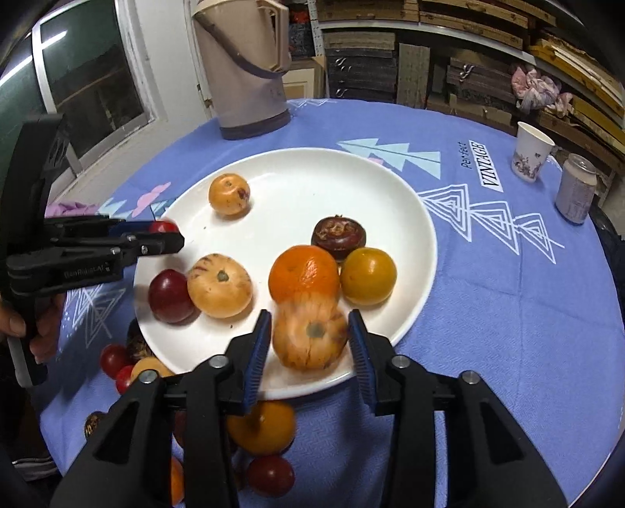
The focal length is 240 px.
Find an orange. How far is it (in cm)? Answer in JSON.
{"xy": [304, 269], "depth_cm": 14.0}
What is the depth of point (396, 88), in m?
0.986
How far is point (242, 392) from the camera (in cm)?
6.6
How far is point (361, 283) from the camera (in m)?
0.141
